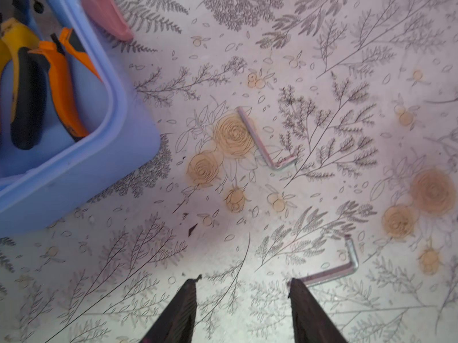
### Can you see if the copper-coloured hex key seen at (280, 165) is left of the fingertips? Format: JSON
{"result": false}

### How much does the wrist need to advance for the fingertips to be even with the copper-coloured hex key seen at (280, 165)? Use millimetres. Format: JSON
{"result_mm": 98}

